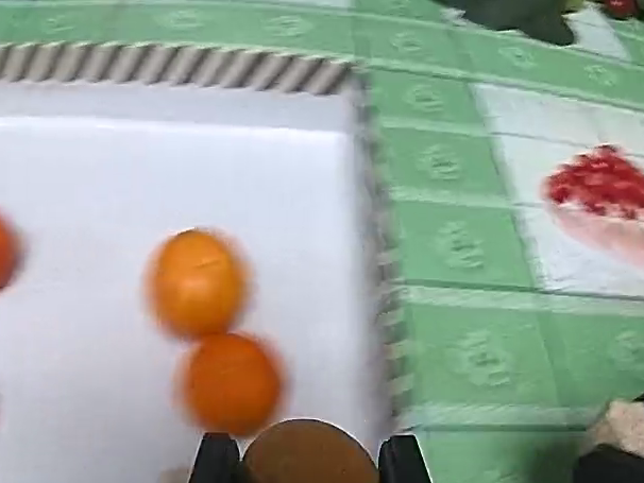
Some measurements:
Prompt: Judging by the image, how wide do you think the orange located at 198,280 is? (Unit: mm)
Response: Around 31 mm across.

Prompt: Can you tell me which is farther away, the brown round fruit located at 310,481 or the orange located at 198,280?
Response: It would be the orange.

